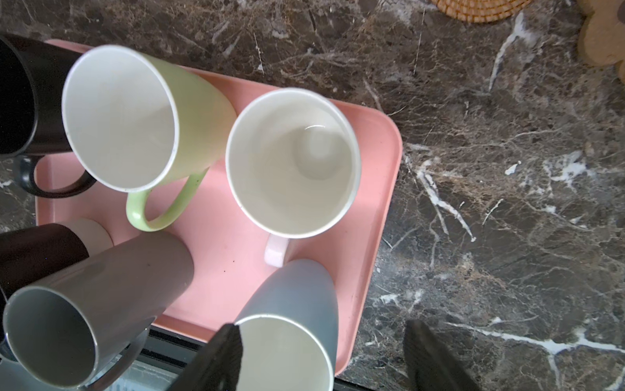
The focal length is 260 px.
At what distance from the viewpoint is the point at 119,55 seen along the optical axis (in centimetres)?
16.1

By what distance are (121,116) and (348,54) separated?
0.188 meters

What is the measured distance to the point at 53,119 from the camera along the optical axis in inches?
7.59

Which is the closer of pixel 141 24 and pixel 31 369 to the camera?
pixel 31 369

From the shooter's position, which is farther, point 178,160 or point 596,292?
point 596,292

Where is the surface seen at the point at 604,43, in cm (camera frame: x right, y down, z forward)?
(22.6, -11.0, 19.1)

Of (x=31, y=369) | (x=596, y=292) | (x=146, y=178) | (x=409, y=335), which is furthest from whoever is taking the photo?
(x=596, y=292)

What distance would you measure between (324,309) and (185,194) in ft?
0.488

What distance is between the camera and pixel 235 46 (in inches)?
9.77

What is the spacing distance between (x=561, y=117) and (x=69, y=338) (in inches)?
17.85

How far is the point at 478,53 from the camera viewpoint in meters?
0.213

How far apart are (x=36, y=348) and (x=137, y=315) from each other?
0.073m

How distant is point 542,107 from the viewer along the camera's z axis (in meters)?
0.213

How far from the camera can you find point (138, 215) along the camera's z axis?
19.2 cm

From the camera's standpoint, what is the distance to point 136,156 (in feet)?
0.665

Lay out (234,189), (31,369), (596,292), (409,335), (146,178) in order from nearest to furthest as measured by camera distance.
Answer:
(409,335) → (234,189) → (146,178) → (31,369) → (596,292)

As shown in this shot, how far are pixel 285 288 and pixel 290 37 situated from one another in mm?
203

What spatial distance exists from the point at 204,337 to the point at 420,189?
282 millimetres

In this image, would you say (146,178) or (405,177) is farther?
(405,177)

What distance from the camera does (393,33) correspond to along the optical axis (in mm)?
221

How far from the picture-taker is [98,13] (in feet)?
0.872

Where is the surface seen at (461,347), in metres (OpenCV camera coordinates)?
(0.153, 0.146, 0.271)

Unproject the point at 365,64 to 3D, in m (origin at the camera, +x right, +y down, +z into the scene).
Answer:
(0.048, -0.109, 0.230)
